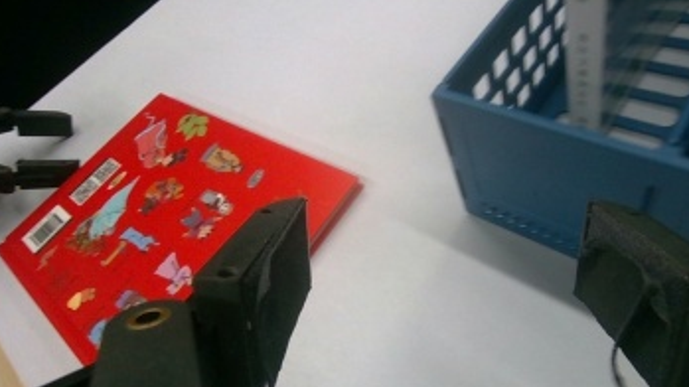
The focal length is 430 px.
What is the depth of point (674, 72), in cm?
24.6
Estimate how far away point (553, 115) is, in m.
0.251
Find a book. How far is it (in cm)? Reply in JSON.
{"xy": [172, 204], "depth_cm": 29.8}
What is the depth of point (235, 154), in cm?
30.7
